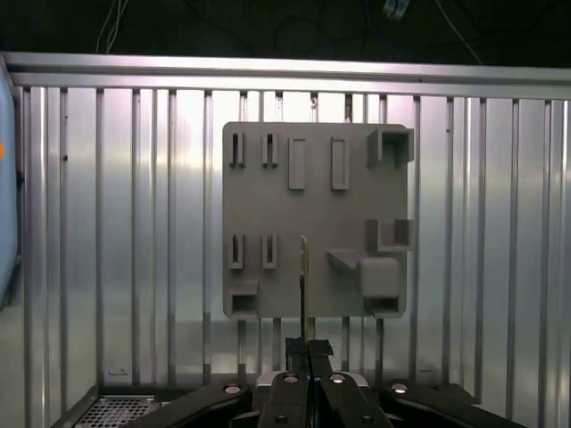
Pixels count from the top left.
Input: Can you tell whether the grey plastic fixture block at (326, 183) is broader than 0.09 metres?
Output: yep
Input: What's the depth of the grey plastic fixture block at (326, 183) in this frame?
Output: 0.393 metres
